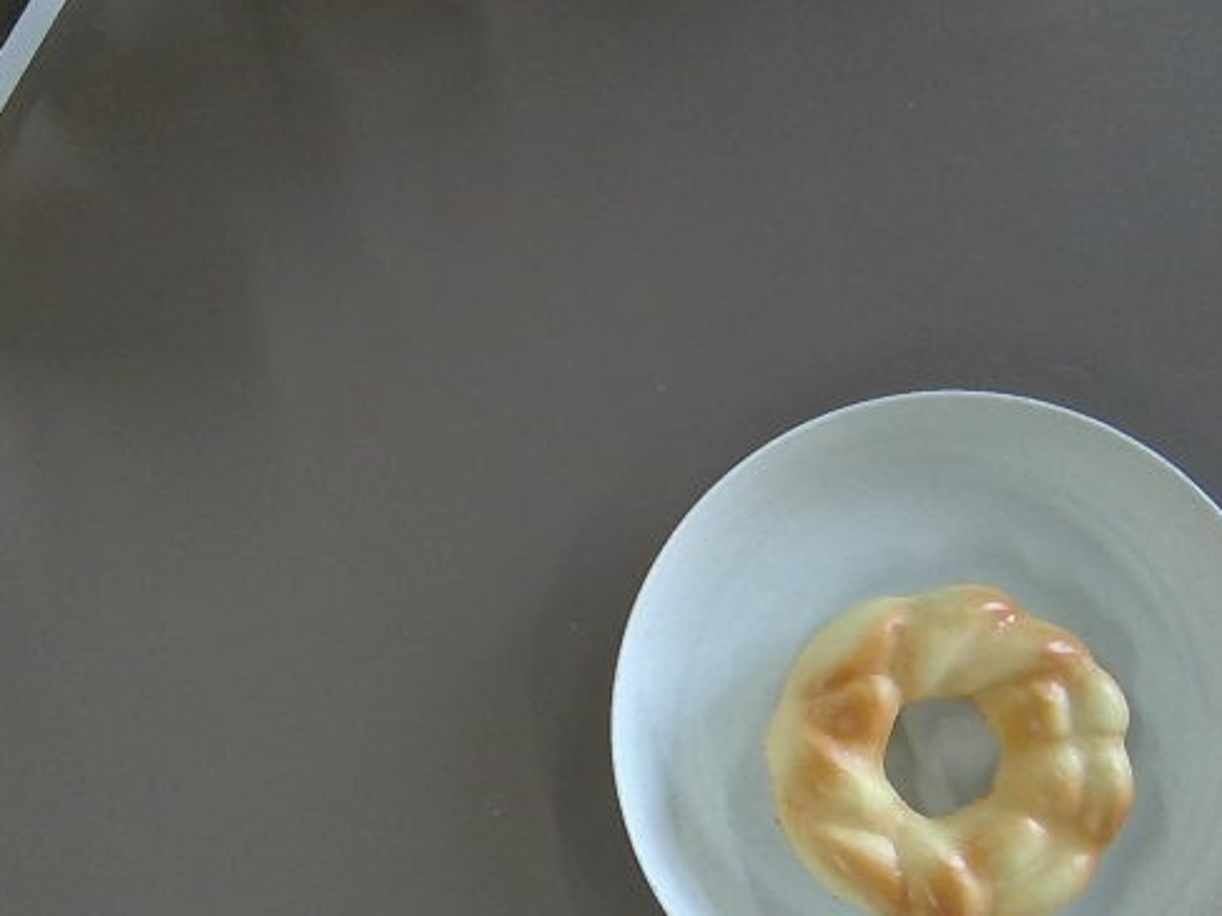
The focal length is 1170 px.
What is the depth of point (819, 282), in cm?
38.1
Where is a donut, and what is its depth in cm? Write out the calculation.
Pixel: (994, 864)
Opposite edges: (791, 671), (1106, 849)
Size in pixels = √((1106 − 791)² + (849 − 671)²) = 362 px
Physical size ≈ 10.4 cm
Depth = focal length × physical size / size in pixels = 1170 × 10.4 / 362 = 33.6 cm
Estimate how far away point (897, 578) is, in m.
0.369
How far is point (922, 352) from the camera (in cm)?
37.7
